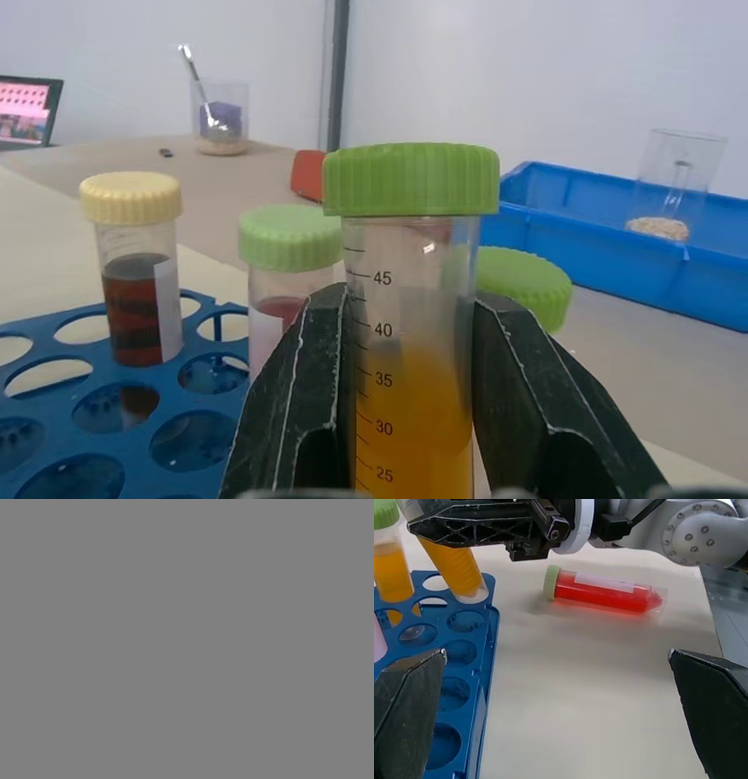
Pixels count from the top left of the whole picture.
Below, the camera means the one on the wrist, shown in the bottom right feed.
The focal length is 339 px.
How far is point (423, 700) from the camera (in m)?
0.082
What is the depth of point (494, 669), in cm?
27.5
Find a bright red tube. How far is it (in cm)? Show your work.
Location: (604, 592)
Edges: (544, 581), (660, 604)
Apparent span = sqrt((660 - 544)**2 + (604 - 581)**2) = 118 px
True span ~ 11.3 cm
Depth = focal length * true span / apparent span = 339 * 11.3 / 118 = 32.5 cm
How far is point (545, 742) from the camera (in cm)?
22.6
